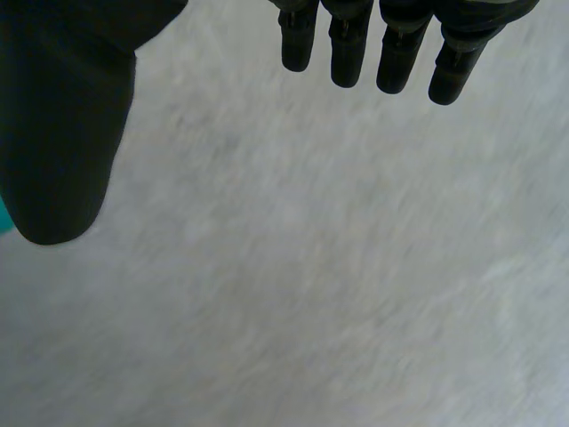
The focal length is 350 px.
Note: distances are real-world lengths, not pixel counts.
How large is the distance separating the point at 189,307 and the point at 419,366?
0.543m

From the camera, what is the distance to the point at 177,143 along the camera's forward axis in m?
0.575

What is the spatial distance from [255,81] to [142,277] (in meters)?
0.405

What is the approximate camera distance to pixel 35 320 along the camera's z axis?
649 mm

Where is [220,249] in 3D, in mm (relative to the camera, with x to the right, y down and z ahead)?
(-112, 72, 648)

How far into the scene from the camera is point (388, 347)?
0.777 m

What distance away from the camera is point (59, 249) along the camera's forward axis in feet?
2.005

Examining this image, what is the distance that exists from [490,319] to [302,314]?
0.437 meters

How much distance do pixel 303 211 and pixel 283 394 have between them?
1.440 feet

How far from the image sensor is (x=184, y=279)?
0.660 meters

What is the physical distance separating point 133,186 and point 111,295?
0.221 metres

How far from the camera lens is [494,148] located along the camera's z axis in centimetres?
64.9

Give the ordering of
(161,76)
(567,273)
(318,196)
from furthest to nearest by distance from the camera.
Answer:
(567,273) → (318,196) → (161,76)

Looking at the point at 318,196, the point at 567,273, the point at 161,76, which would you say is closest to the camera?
the point at 161,76

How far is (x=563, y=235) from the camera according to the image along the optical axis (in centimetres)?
73.5

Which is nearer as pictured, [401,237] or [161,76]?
[161,76]

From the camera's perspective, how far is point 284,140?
59.5cm

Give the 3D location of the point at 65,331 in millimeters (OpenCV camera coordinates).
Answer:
(-413, 231, 664)

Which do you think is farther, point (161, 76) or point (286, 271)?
point (286, 271)

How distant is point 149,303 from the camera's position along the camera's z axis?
66.8cm

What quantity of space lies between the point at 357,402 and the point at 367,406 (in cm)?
3.1

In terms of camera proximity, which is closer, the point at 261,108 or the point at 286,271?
the point at 261,108

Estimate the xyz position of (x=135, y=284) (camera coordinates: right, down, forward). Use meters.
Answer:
(-0.272, 0.137, 0.650)
